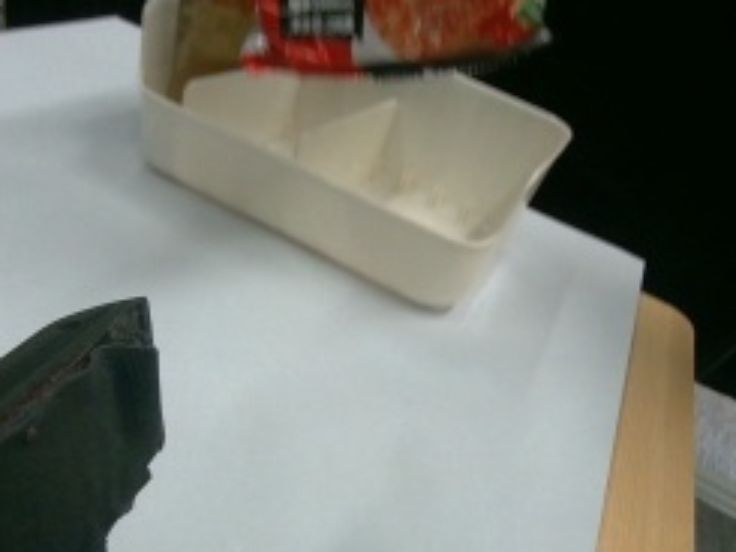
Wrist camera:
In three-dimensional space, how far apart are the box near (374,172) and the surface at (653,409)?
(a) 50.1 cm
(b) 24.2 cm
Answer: (b)
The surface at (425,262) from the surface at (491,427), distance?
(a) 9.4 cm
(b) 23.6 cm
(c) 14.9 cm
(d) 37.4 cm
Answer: (a)
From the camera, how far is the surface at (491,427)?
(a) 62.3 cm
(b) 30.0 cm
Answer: (b)
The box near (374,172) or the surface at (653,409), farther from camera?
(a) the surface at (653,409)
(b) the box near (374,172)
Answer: (b)
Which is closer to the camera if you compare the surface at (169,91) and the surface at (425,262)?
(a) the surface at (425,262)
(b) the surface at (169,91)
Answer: (a)
